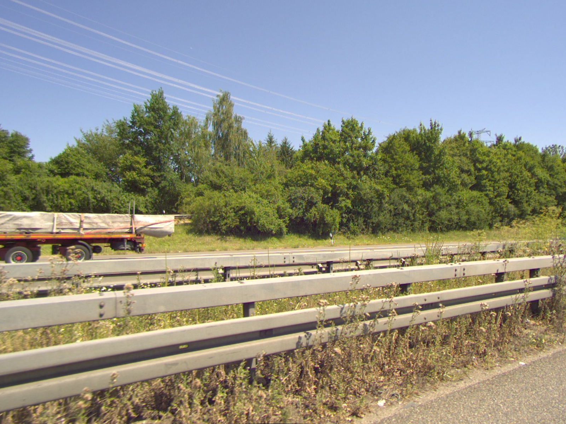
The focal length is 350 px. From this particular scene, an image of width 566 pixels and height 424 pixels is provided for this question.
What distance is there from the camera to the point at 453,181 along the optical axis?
4266cm

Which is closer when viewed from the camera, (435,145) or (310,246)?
(310,246)

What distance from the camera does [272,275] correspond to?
5.17 metres

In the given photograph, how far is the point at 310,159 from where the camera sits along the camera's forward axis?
139ft

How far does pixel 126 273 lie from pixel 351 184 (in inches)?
1323

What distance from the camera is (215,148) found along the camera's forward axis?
49.9 meters

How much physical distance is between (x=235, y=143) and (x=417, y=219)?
27.3 m

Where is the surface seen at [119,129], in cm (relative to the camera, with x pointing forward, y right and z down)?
(4581, -2166, -1051)

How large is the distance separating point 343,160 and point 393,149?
694 centimetres

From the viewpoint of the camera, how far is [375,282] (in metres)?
3.73

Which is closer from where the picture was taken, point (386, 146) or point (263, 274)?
point (263, 274)

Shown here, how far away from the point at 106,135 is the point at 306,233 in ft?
97.6

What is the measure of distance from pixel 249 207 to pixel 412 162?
21.8 metres

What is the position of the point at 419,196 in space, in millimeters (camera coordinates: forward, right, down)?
(40256, 15577, -1669)

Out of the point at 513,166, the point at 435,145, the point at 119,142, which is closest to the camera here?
the point at 435,145

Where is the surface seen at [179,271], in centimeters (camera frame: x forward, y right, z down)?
(527, -158, 86)

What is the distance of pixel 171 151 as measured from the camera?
50740 millimetres

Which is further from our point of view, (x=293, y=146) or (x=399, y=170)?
(x=293, y=146)

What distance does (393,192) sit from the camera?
37150mm

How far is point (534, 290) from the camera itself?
200 inches

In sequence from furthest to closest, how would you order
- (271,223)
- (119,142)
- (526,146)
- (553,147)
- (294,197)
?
(553,147) > (526,146) > (119,142) > (294,197) > (271,223)

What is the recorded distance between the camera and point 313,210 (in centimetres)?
3118

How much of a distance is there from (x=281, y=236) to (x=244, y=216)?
4070 mm
